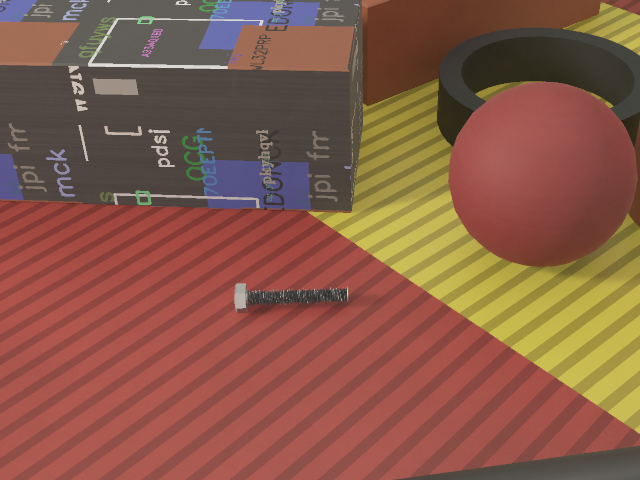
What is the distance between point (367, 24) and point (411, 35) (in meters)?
0.03

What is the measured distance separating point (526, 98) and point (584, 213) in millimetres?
44

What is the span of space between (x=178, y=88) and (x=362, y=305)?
10.7cm

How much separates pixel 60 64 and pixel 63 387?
0.12 meters

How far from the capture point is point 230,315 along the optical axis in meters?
0.34

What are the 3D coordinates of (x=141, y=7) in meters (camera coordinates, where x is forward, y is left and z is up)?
(0.400, 0.074, 0.097)

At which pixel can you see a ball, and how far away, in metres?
[542, 174], 0.316 metres

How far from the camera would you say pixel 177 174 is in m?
0.39

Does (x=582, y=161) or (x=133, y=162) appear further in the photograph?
(x=133, y=162)

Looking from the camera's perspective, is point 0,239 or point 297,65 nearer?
point 297,65

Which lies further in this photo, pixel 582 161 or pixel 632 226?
pixel 632 226

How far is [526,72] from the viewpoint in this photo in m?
0.47

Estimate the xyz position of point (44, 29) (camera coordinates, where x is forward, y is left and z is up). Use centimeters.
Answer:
(38.6, 11.1, 8.5)

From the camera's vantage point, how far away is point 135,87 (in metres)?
0.36

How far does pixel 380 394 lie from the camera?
12.24 inches

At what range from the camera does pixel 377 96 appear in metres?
0.46

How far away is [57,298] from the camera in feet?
1.16

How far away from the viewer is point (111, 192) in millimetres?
396
